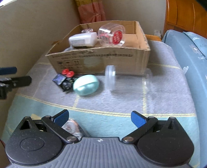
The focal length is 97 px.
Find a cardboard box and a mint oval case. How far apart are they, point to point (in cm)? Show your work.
Cardboard box: pixel (98, 58), depth: about 20.0 cm
Mint oval case: pixel (86, 84), depth: about 20.7 cm
Offset across the image: about 6.3 cm
Depth offset = 20.7 - 20.0 = 0.7 cm
Total distance = sqrt(offset across the image^2 + depth offset^2) = sqrt(6.3^2 + 0.7^2) = 6.3 cm
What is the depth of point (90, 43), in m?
0.278
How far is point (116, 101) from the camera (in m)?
0.197
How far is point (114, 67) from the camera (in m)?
0.186
